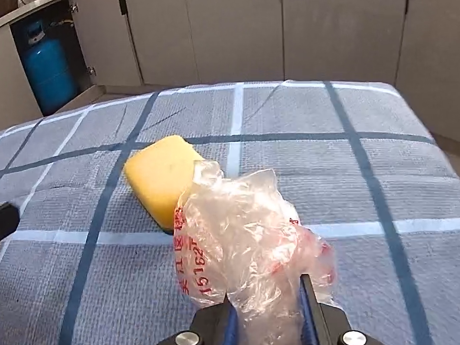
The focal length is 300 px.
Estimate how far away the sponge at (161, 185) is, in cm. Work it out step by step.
Physical span ≈ 5.1 cm
Edges: (140, 202), (199, 155)
Span in the image = √((199 − 140)² + (202 − 155)²) = 75 px
Depth = focal length × physical span / span in the image = 300 × 5.1 / 75 = 20.4 cm
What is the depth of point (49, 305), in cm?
15.4
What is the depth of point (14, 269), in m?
0.17
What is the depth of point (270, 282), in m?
0.11
